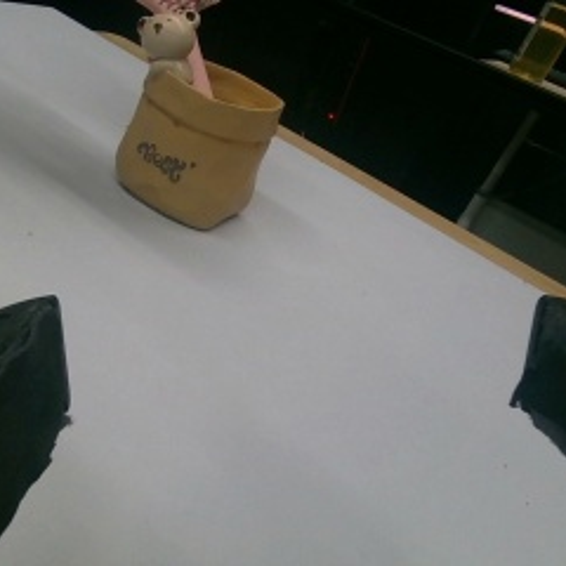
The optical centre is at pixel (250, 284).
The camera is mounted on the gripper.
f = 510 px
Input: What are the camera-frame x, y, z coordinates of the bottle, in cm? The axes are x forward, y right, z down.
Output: [107.3, 63.1, -51.5]
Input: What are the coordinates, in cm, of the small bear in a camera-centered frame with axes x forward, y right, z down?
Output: [25.8, -4.2, -12.9]
